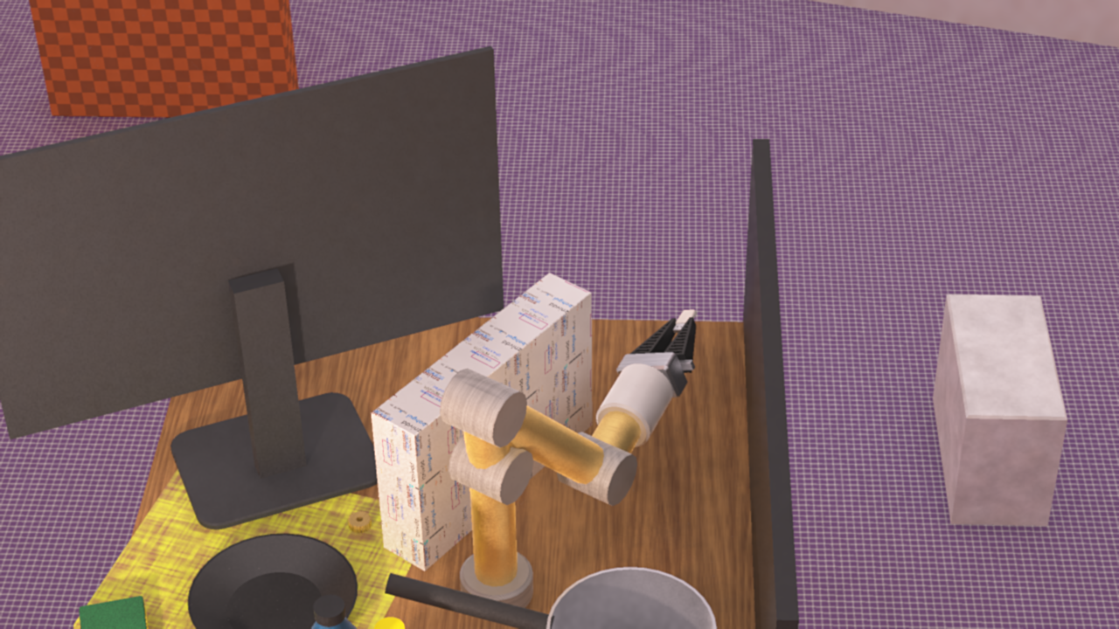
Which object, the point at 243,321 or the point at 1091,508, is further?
the point at 1091,508

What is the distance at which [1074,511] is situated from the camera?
352.2 centimetres

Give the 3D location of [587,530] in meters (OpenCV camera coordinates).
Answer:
(0.032, 0.241, 2.327)

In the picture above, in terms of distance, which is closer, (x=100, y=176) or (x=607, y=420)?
(x=100, y=176)

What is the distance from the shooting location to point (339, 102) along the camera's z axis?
215.5 centimetres

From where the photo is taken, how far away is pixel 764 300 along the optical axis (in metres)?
2.215

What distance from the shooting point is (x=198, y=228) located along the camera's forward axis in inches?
85.84

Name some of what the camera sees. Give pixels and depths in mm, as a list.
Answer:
- box (423,445): 2176 mm
- monitor (250,267): 2236 mm

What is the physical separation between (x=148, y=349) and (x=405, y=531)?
0.340m

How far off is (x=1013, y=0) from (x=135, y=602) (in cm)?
303.4

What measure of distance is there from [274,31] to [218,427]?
2028mm

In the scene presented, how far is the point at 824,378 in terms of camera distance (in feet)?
12.454

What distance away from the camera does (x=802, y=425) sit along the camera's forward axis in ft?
12.132

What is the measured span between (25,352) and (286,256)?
29.1 cm

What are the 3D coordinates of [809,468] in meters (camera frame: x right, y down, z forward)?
(0.434, 0.267, 3.612)

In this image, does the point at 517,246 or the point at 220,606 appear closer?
the point at 220,606

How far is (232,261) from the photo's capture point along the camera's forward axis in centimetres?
222.3

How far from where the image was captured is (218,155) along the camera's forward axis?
84.11 inches
